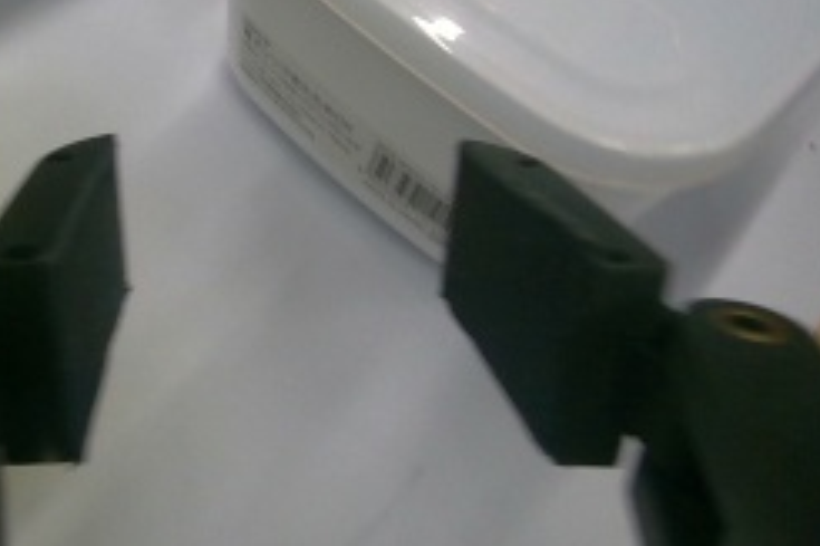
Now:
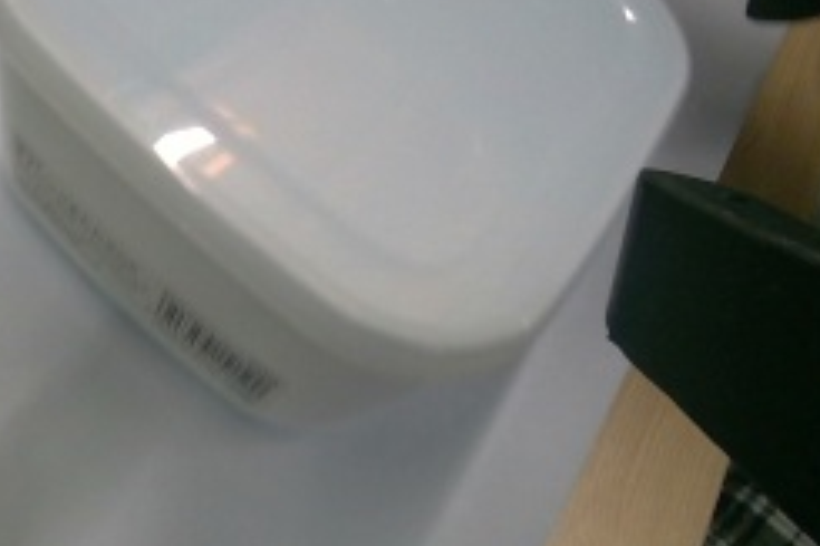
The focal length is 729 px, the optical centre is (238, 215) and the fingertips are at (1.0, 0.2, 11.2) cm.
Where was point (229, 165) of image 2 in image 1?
[468, 24]
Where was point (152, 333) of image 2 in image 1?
[356, 192]
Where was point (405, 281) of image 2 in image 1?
[627, 101]
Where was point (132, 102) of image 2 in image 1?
out of view
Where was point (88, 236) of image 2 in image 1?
[308, 103]
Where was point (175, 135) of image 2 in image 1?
[420, 1]
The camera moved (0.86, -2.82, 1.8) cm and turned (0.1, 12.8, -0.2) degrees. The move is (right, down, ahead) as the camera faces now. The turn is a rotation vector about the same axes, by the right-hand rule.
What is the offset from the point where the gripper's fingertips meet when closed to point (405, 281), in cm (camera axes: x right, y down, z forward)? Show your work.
Match in image 1: (627, 101)
Lens distortion: small
Without the rotation = (627, 101) rotated by (-0.1, -12.8, 0.2) degrees = (437, 113)
Disparity in y = 113 - 281 = -168 px
Pixels from centre = 113 - 215 = -102 px
Depth = (focal length * move down - pixels from centre * move ahead) / disparity = (729 * (-2.82) - (-102) * 1.8) / (-168) = (-2055.78 - (-183.6)) / (-168) = -1872.18 / (-168) = 11.1 cm
Right of the camera = (x - centre x) * depth / focal length = (405 - 238) * 11.1 / 729 = 2.5 cm
Down from the camera = (y - centre y) * depth / focal length = (281 - 215) * 11.1 / 729 = 1.0 cm
From the fingertips = (right, down, depth) - fingertips = (2.5, 1.0, 11.1) - (1.0, 0.2, 11.2) = (1.5, 0.8, -0.1) cm
Between the fingers? yes
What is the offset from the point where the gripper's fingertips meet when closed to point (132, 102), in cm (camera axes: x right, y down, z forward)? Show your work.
Match in image 1: out of view, so can't triangulate
Estimated depth ~ 10.7 cm
Right of the camera = (x - centre x) * depth / focal length = (132 - 238) * 10.7 / 729 = -1.6 cm
Down from the camera = (y - centre y) * depth / focal length = (102 - 215) * 10.7 / 729 = -1.7 cm
From the fingertips = (right, down, depth) - fingertips = (-1.6, -1.7, 10.7) - (1.0, 0.2, 11.2) = (-2.6, -1.9, -0.5) cm
Between the fingers? no
